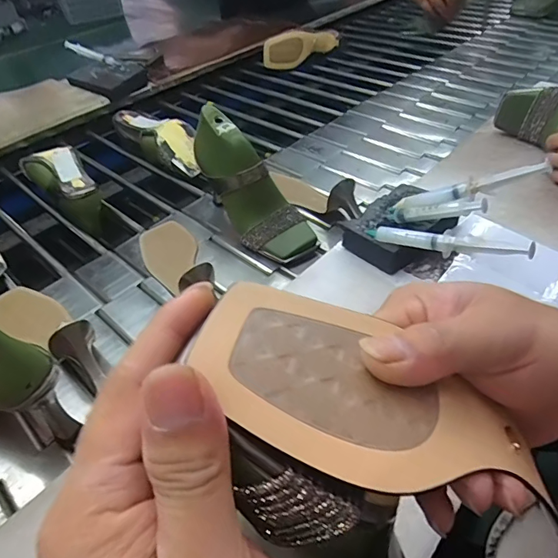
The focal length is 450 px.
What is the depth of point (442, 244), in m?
0.442
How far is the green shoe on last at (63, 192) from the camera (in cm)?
74.0
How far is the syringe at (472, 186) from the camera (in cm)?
47.4
